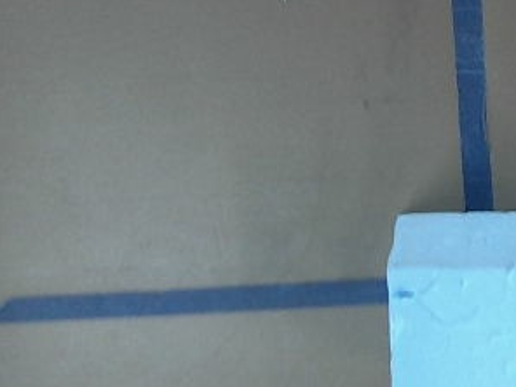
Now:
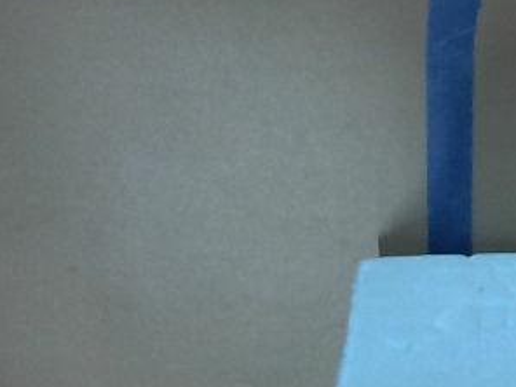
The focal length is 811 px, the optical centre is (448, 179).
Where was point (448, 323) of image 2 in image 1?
moved
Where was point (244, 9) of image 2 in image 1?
out of view
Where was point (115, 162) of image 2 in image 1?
out of view
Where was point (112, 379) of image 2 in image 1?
out of view
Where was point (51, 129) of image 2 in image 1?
out of view
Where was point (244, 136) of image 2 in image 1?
out of view
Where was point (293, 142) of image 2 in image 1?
out of view
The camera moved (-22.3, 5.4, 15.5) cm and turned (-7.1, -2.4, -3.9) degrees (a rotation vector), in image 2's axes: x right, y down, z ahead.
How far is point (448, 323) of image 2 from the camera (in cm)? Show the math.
Match in image 1: it moved, so can't triangulate
Depth ≈ 15.3 cm
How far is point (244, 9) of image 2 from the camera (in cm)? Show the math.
Match in image 1: out of view, so can't triangulate
Depth ≈ 16.9 cm
